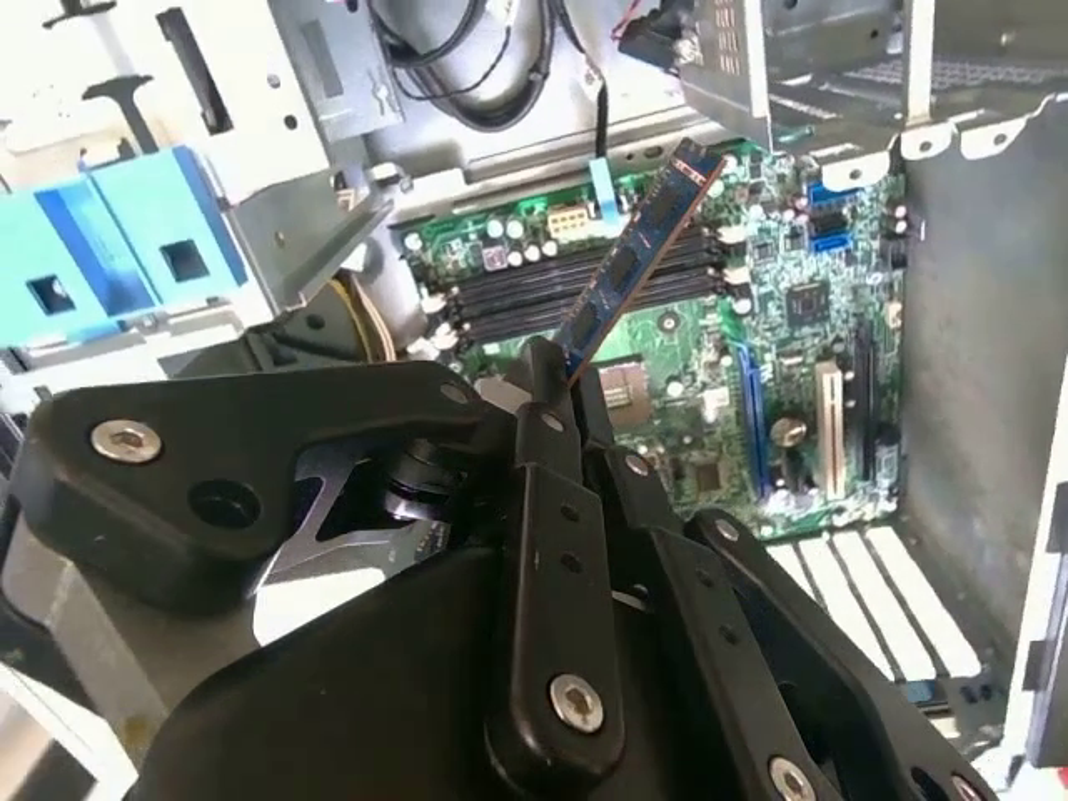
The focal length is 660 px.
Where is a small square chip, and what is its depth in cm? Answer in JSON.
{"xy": [806, 299], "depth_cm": 34.0}
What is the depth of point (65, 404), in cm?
6.9
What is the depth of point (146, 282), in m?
0.18
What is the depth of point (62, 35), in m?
0.16
